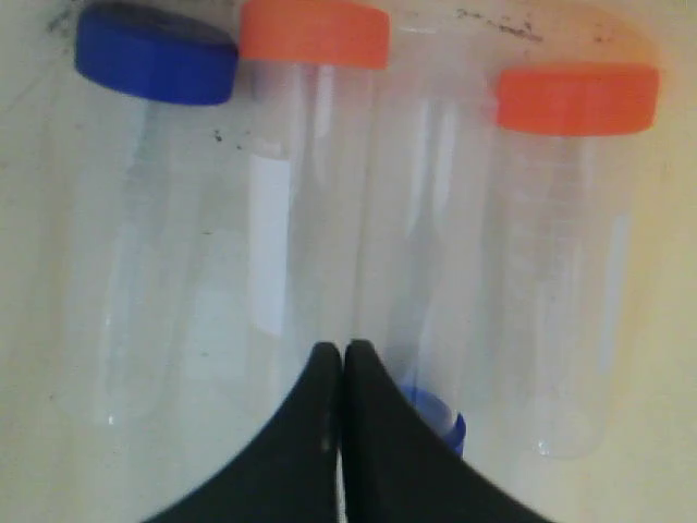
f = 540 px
From the camera, which is not to the left of the other, the blue cap seen at (142, 51) or the orange-capped tube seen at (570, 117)?
Answer:
the orange-capped tube
For someone facing the camera, would it be right to tell them the blue cap seen at (142, 51) is on their right compared to the orange-capped tube?
Answer:
yes
